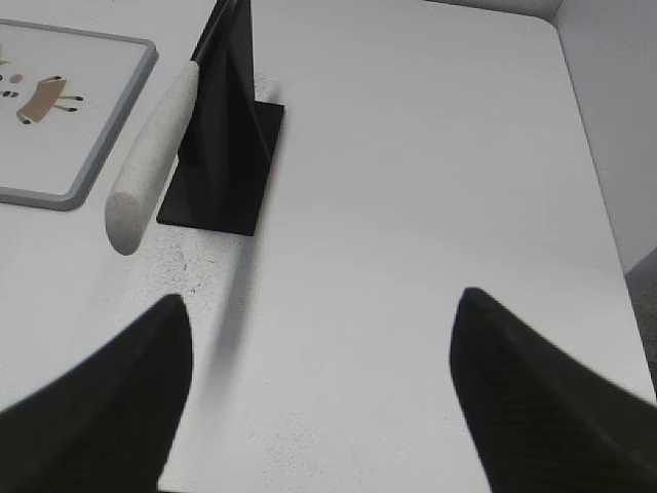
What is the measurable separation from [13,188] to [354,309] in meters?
0.29

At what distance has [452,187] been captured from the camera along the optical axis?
0.46 metres

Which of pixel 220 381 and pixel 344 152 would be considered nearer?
pixel 220 381

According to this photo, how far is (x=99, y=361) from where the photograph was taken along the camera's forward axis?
8.7cm

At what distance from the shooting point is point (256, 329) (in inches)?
14.23

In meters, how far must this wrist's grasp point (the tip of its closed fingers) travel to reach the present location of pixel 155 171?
0.17

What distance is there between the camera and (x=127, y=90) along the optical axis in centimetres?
48.3

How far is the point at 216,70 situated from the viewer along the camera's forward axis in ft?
1.11

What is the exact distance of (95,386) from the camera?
3.12 inches

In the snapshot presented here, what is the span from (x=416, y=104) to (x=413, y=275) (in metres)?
0.21

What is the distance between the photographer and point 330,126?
0.49m

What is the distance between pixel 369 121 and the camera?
49.8 cm

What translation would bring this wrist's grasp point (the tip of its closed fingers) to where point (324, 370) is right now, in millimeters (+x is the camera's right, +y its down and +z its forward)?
(-3, 73, 228)

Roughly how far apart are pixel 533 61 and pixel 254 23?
0.32 m

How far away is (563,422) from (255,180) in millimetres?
383

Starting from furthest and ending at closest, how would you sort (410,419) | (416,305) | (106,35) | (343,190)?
1. (106,35)
2. (343,190)
3. (416,305)
4. (410,419)

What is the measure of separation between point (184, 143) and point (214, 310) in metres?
0.12

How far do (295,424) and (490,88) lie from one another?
0.40 meters

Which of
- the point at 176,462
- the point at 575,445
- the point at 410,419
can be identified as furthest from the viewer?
the point at 410,419

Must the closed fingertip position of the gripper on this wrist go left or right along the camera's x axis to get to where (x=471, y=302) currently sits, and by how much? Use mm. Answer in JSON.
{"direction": "right", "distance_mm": 32}

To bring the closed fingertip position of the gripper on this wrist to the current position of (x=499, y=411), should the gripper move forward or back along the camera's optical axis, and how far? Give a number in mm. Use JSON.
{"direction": "back", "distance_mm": 25}

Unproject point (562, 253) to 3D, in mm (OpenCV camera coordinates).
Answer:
(194, 22, 426)

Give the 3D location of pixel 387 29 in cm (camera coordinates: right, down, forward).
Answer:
(6.7, -23.2, 59.2)

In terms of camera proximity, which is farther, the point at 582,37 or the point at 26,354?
the point at 582,37

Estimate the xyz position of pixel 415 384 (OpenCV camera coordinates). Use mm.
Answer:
(58, 108, 349)

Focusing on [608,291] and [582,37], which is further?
[582,37]

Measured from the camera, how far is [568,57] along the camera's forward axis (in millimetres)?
585
